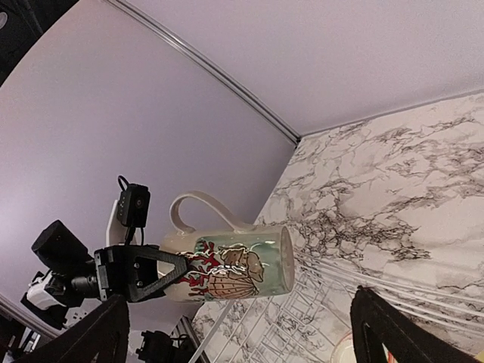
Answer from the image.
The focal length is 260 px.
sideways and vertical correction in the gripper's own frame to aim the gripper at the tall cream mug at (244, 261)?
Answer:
Right: 0.8 cm; down: 8.7 cm.
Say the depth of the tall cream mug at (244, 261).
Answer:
24.0 cm.
